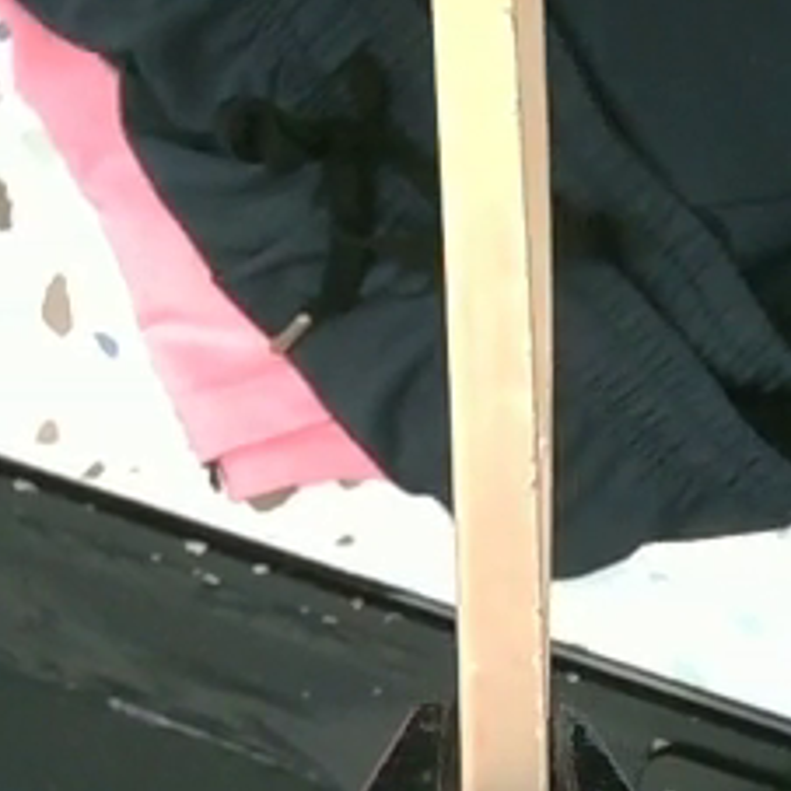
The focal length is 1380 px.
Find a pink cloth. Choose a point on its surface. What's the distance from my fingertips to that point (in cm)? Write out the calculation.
Where the fingertips would meet: at (505, 716), depth ≈ 14.9 cm
Pink cloth: at (253, 421), depth ≈ 41.4 cm
Ahead = object depth - fingertip depth = 41.4 - 14.9 = 26.5 cm
Right of the fingertips ≈ -7.8 cm
Down from the fingertips ≈ -5.6 cm
Total distance = √(ahead² + right² + down²) = √(26.5² + (-7.8)² + (-5.6)²) = 28.2 cm
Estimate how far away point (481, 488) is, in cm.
10.8
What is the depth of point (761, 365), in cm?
32.4
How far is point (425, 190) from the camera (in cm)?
33.8
